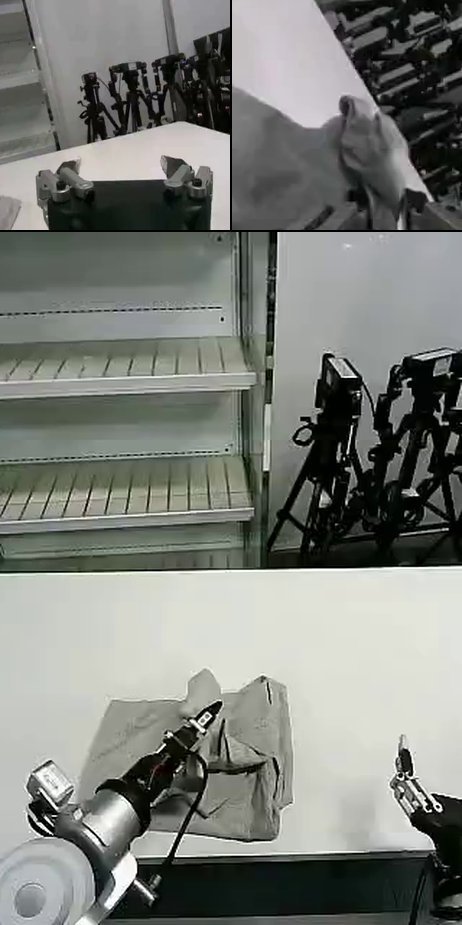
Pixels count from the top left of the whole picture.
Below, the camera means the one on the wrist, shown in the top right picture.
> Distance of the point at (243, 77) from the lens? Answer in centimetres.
32.0 cm, roughly.
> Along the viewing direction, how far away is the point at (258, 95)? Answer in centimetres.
Depth: 33.4 cm.
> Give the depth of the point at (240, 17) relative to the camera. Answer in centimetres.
It's about 35.6 cm away.
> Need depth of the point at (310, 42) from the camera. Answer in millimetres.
Roughly 512 mm.
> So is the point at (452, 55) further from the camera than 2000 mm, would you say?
no
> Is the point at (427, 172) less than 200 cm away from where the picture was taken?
yes
